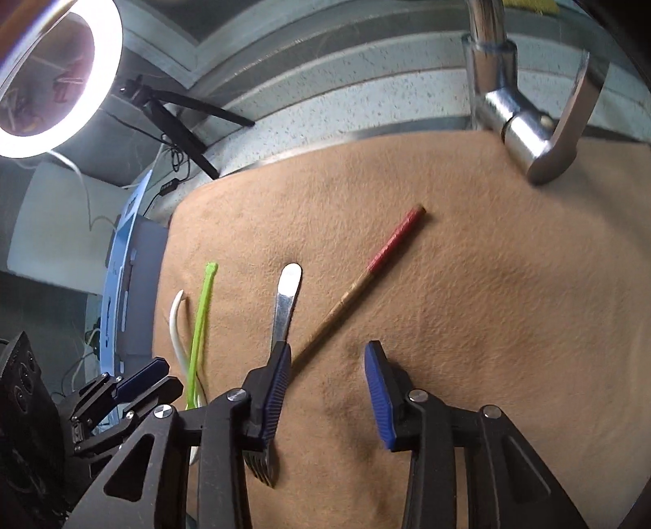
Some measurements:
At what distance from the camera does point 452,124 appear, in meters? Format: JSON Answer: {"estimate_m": 0.174}
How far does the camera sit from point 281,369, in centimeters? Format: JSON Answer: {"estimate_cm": 10.1}
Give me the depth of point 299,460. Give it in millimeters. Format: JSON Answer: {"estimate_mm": 140}
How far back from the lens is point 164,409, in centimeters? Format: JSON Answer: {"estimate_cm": 6.5}
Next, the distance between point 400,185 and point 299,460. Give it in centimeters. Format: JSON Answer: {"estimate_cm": 19.3}
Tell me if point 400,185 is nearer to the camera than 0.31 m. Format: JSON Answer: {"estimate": true}
